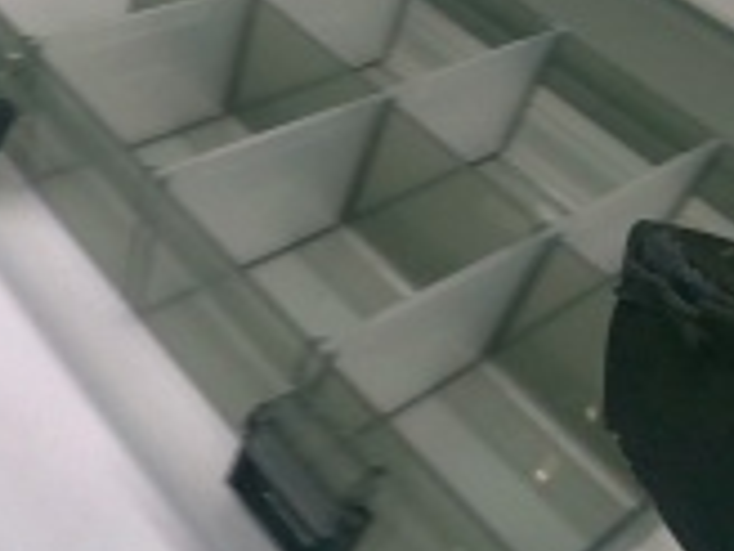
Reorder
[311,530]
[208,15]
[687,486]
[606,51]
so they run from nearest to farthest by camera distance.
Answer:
[687,486] → [311,530] → [208,15] → [606,51]

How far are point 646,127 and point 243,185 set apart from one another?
107 mm

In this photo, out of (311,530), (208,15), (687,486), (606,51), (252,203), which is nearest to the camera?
(687,486)

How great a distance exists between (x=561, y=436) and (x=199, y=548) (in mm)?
84

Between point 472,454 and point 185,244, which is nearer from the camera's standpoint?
point 185,244

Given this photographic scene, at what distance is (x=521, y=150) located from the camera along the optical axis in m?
0.28

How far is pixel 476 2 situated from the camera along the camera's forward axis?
275mm

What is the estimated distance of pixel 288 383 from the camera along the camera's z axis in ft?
0.56

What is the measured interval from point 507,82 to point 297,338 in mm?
122

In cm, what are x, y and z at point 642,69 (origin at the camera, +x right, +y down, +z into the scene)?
(8.8, -6.8, 34.0)

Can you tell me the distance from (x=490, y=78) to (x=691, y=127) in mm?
48

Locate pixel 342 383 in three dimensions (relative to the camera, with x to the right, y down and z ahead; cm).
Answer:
(-0.4, 1.7, 15.5)

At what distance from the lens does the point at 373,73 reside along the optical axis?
30.1cm

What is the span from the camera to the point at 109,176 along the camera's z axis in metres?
0.19

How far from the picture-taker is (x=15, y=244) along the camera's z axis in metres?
0.21

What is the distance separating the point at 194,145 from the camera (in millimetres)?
256

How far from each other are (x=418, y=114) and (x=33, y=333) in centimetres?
10.4

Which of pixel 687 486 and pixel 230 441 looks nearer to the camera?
pixel 687 486

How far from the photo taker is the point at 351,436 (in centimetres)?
15.6

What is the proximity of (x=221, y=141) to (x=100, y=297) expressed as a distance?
66 millimetres

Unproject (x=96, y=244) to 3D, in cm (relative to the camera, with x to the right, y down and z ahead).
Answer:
(-6.1, -0.7, 21.2)

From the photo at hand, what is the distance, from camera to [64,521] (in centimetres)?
17.5

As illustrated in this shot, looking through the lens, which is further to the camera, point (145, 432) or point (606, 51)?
point (606, 51)
